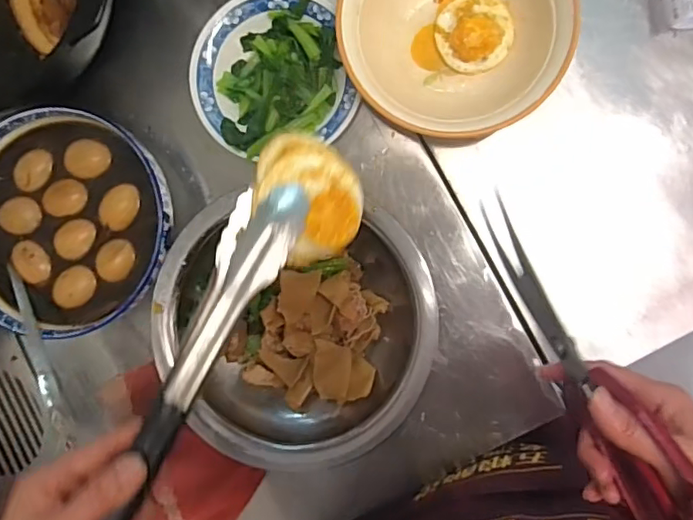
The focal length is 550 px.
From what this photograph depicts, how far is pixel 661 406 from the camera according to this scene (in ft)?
1.144

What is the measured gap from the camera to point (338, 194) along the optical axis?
1.349 ft

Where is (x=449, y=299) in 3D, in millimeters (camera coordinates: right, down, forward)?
(107, 39, 561)

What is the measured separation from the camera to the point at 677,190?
529mm

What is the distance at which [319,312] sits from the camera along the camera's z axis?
1.760 feet

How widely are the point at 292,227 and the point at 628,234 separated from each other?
0.362 m

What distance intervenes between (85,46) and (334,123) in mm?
269

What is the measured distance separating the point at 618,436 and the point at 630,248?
11.34 inches

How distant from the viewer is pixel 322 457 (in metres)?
0.537

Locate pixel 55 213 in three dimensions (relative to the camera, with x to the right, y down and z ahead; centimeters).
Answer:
(-28.8, -4.9, 56.5)

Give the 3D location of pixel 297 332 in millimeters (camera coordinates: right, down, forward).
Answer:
(-45, 68, 539)

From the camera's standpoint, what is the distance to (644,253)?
54.8cm

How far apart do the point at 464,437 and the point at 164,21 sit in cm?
55.5

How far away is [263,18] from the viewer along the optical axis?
53.4cm

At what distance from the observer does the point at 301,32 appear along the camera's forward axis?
0.522m

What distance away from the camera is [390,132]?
56.0 cm

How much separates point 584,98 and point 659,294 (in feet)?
0.694

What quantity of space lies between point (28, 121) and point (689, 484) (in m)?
0.616
